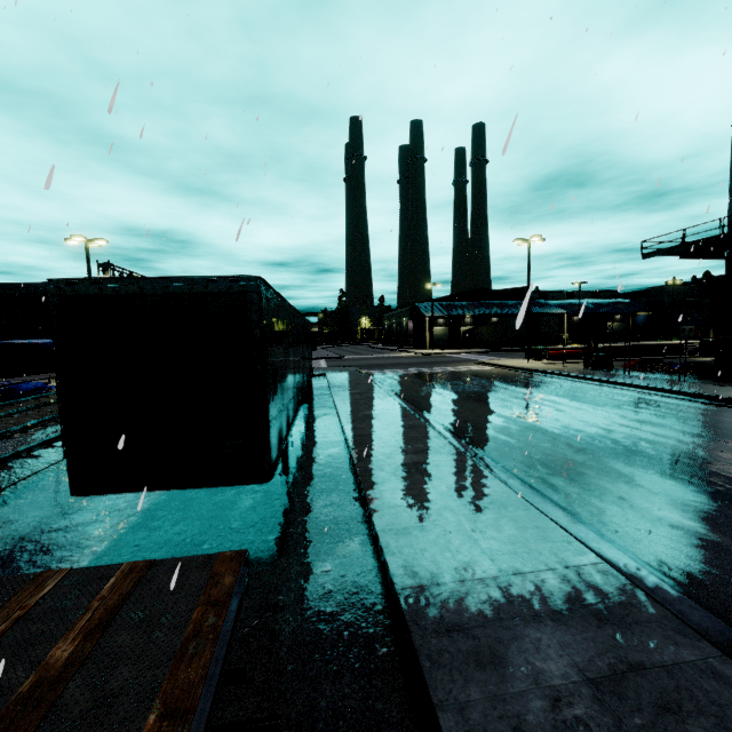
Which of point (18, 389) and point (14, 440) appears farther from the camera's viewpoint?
point (18, 389)

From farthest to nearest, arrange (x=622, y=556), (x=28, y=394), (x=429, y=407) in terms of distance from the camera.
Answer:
(x=28, y=394), (x=429, y=407), (x=622, y=556)

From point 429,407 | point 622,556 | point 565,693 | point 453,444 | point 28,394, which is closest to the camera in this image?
point 565,693

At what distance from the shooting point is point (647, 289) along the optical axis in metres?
72.7

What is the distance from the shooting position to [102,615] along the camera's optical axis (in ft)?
7.00

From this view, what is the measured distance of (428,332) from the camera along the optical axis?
6381 cm

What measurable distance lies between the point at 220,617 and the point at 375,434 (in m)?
8.13

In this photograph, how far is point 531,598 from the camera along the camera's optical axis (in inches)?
147

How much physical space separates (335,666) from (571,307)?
79.4 meters

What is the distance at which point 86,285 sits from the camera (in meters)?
4.72

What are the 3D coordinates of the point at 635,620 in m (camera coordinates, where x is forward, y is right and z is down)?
(3.43, 2.52, 2.38)

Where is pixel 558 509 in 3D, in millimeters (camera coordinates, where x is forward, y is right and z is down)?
(5527, 2910, 2168)

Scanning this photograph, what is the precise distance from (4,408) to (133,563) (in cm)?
1954

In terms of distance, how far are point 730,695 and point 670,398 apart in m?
15.8

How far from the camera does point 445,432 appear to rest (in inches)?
391

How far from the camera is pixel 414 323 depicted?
207ft

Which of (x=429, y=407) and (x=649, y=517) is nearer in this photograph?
(x=649, y=517)

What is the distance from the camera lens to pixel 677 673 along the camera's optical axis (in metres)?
2.89

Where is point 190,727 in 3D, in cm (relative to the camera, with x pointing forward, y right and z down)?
(151, -73, 150)

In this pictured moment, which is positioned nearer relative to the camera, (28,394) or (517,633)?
(517,633)

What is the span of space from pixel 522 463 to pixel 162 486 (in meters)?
7.11

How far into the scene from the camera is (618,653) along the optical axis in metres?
3.08

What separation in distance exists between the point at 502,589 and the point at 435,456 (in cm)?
424
